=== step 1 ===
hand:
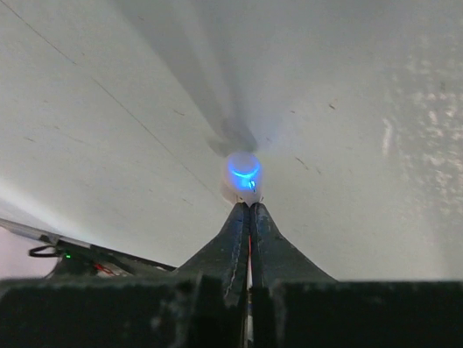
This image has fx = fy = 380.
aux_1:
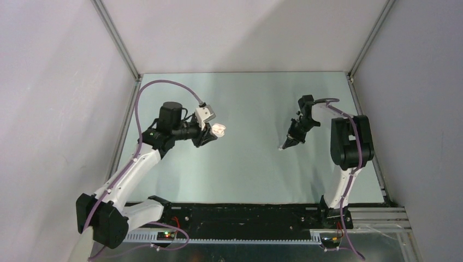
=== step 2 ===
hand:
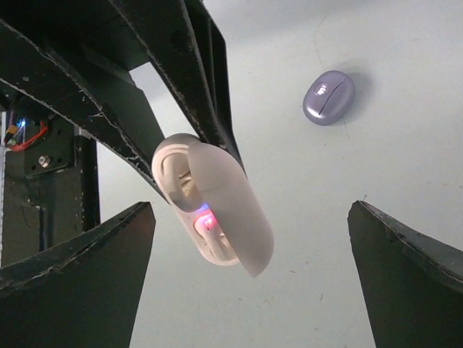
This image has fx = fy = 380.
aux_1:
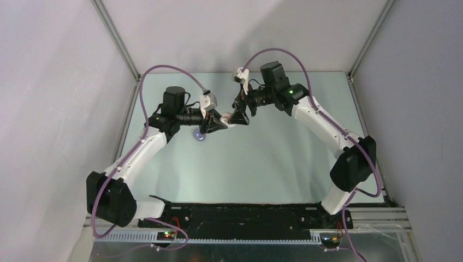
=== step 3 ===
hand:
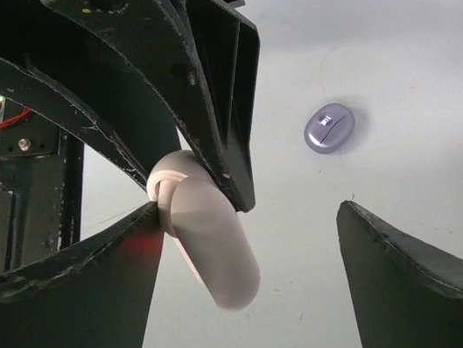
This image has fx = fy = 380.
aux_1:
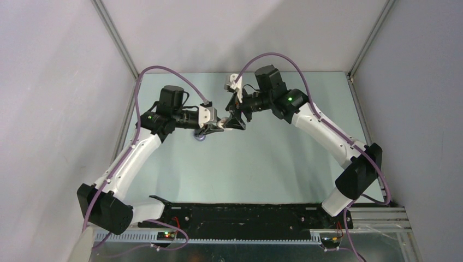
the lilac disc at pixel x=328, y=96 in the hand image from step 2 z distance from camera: 39.9 centimeters
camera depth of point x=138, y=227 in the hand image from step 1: 34.1 centimeters
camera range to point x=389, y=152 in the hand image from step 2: 39.2 centimeters
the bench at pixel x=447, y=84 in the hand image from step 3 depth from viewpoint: 45.1 centimeters
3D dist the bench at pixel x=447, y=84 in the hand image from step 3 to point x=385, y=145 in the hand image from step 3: 11.7 centimeters
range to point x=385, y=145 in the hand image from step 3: 43.7 centimeters
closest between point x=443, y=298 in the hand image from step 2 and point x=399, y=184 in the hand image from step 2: point x=443, y=298 in the hand image from step 2
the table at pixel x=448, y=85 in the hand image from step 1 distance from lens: 8.7 centimeters
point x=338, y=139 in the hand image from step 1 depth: 12.2 centimeters
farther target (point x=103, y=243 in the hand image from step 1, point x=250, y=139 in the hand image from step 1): point x=103, y=243 in the hand image from step 1
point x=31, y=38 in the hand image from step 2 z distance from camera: 11.8 centimeters
